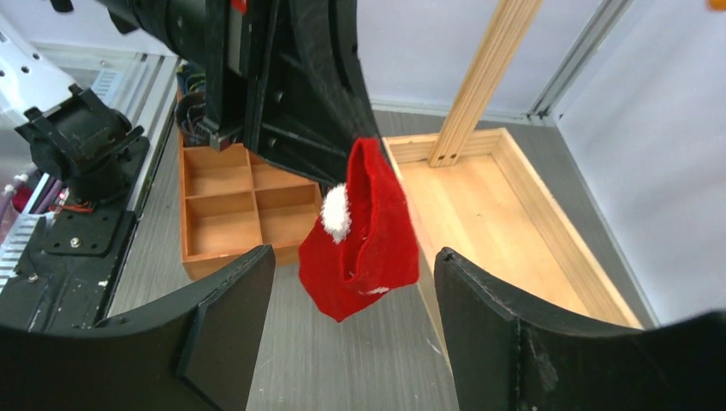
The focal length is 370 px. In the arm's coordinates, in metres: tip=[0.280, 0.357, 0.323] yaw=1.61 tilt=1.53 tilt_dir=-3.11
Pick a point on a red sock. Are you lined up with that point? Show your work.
Red sock: at (354, 270)
Going straight down, the gripper lands at: (341, 279)
Offset right in the picture ~ 0.005 m
Offset up in the picture ~ 0.005 m
Picture right, in the arm's axes = (cos(yaw), sin(yaw)) = (cos(1.61), sin(1.61)) = (-0.039, 0.999)
Picture up, in the arm's axes = (-sin(yaw), cos(yaw)) = (-0.999, -0.039)
Move = offset right * picture right + offset up * picture up = 0.005 * (-0.039, 0.999) + 0.005 * (-0.999, -0.039) = (-0.005, 0.005) m
Goal = tip + move = (0.280, 0.357) + (-0.005, 0.005) = (0.275, 0.362) m
Length of the move = sqrt((-0.005)**2 + 0.005**2) = 0.007 m
Lined up (within 0.02 m)? 0.007 < 0.02, so yes
